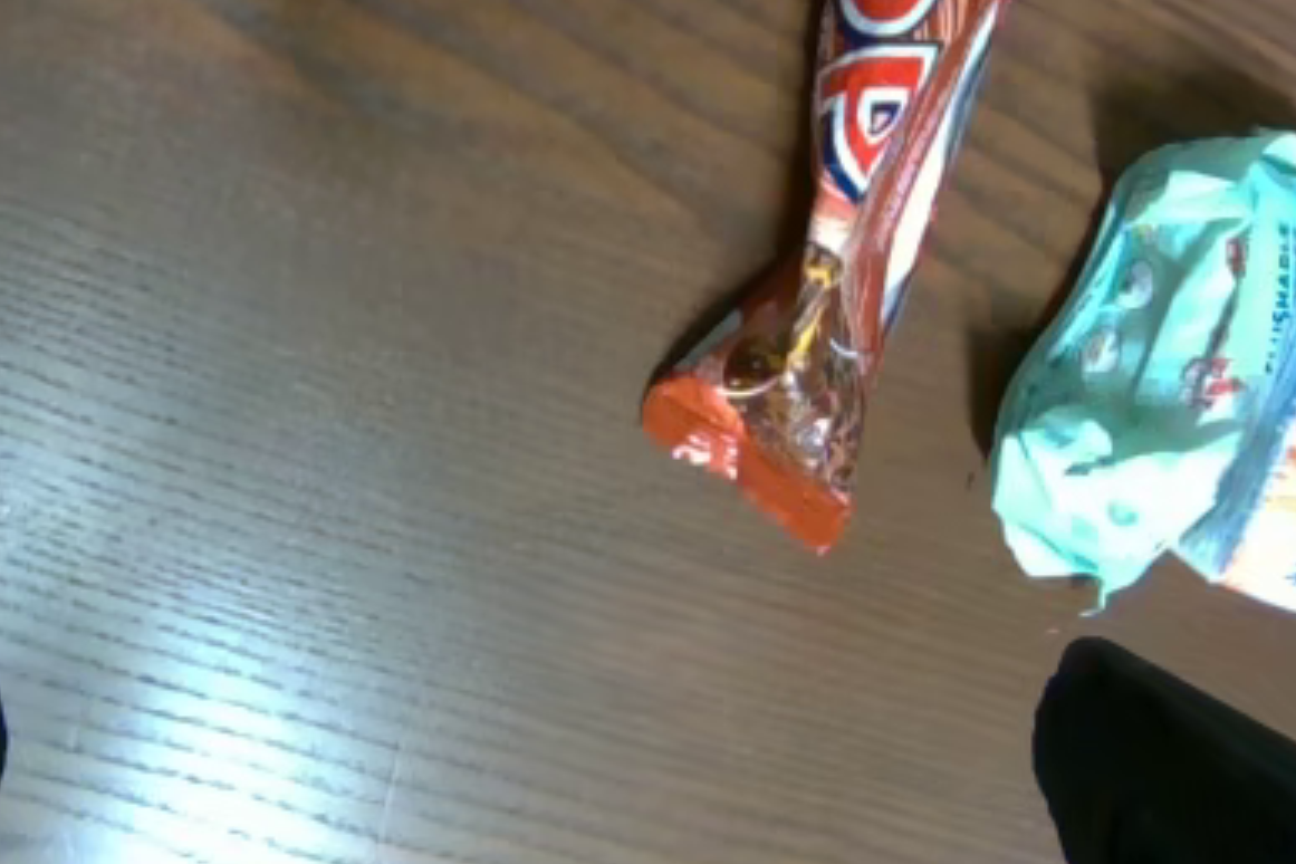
length (the green packet at (1136, 390)) = 10.9 cm
